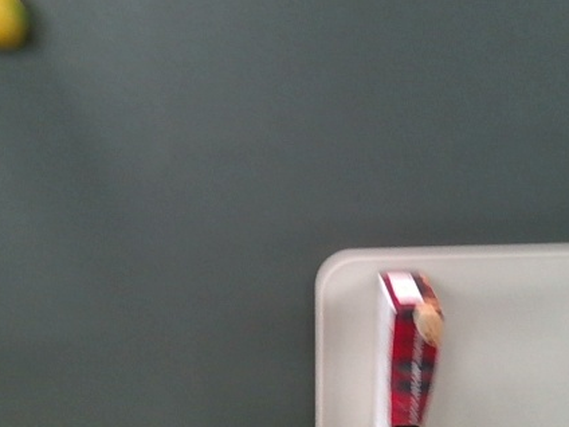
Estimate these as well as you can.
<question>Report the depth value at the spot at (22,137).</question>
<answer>roughly 0.470 meters</answer>
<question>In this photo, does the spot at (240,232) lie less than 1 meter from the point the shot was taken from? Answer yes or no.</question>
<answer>yes</answer>
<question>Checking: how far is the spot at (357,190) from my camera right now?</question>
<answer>roughly 0.480 meters</answer>
